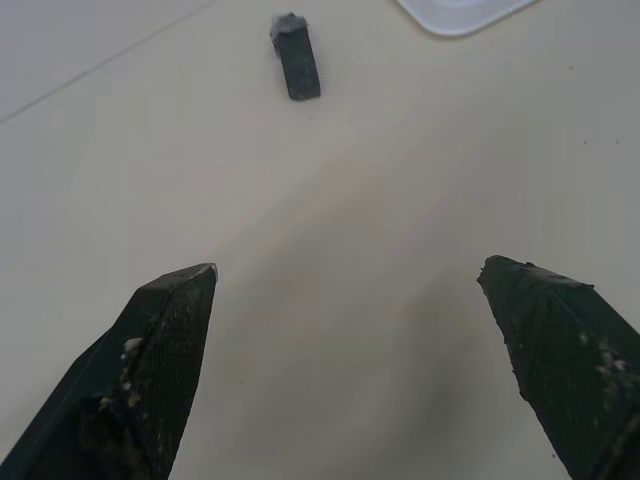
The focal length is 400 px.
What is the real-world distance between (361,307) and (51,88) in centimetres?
18.8

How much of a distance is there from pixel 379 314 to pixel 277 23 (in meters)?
0.135

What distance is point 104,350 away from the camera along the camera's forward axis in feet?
0.202

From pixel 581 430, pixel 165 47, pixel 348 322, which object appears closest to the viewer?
pixel 581 430

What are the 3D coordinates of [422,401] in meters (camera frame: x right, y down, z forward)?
(0.029, 0.044, 0.109)

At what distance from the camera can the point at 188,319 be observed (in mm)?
81

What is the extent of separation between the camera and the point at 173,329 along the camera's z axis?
0.239 ft

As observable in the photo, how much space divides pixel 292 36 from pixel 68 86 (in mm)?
116

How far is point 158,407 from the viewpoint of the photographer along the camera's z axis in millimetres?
66

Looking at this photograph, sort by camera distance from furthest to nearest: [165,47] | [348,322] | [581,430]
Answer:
[165,47] → [348,322] → [581,430]

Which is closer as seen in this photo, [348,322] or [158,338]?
[158,338]

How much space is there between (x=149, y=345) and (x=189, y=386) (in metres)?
0.020

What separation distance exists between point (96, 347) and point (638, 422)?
81mm

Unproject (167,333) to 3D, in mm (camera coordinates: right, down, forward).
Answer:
(-27, 16, 70)

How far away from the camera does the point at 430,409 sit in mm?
106

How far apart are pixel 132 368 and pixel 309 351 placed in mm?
66

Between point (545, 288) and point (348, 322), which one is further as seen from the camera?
point (348, 322)

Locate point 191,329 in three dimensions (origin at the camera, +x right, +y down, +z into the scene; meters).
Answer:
(-0.027, 0.018, 0.083)

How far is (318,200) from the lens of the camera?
0.497 feet

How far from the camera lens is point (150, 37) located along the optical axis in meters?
0.198

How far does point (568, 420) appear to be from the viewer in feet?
0.224

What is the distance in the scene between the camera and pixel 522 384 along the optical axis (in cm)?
8.1

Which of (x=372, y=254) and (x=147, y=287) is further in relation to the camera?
(x=372, y=254)
